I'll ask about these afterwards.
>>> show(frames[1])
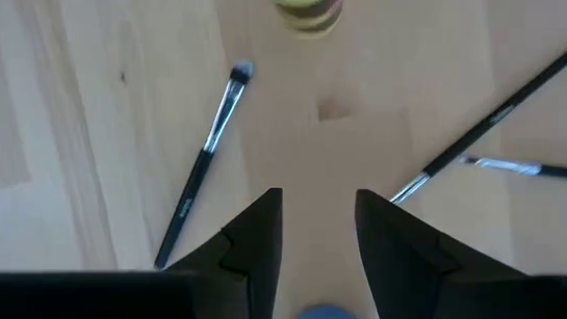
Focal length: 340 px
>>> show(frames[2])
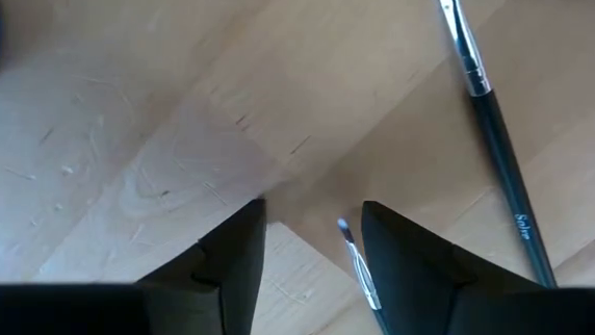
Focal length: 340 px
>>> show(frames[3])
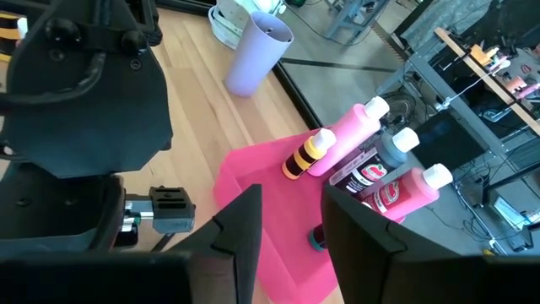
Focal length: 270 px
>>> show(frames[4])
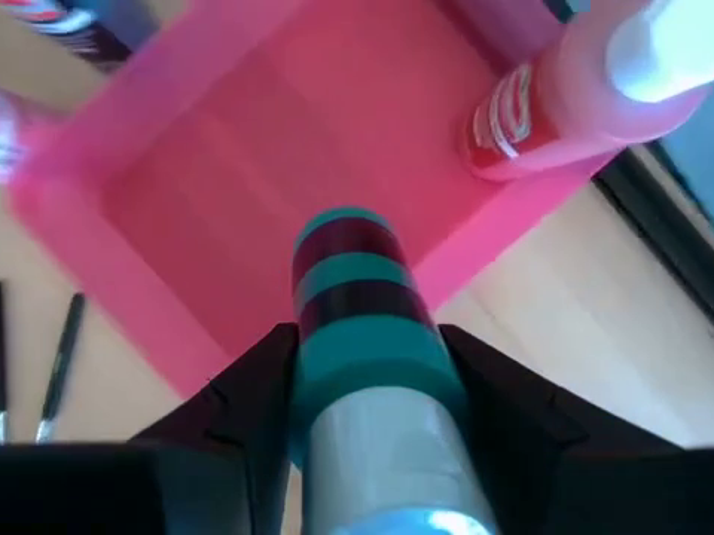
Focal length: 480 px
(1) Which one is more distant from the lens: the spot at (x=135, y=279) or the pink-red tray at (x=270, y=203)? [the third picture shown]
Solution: The pink-red tray at (x=270, y=203)
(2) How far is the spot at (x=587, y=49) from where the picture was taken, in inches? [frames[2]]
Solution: 3.9 inches
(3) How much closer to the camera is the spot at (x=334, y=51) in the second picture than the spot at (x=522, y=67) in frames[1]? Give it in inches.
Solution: 3.1 inches
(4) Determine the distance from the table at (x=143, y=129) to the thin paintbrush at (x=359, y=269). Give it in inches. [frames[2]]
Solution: 3.4 inches
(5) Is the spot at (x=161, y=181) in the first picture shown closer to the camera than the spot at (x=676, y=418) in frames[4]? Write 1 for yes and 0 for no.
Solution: 1
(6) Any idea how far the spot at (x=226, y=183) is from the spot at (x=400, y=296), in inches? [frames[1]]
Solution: 5.6 inches
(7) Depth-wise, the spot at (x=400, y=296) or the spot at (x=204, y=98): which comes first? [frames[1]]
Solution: The spot at (x=400, y=296)
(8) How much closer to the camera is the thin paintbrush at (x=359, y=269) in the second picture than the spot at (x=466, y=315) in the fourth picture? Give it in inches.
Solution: 7.3 inches
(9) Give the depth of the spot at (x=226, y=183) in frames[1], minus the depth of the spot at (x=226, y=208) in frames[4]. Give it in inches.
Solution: -3.6 inches
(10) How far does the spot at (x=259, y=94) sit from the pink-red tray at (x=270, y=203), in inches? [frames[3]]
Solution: 9.1 inches
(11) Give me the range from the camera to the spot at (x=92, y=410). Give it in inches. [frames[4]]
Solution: 11.8 inches
